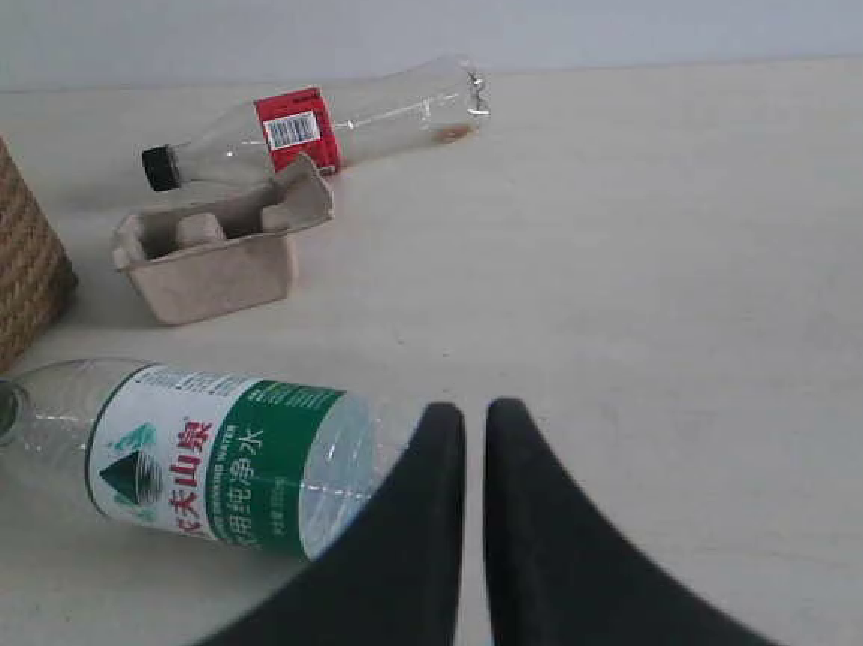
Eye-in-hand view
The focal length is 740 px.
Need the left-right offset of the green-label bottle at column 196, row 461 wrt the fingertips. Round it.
Left by 10 centimeters

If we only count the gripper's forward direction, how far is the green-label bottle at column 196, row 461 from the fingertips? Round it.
13 centimeters

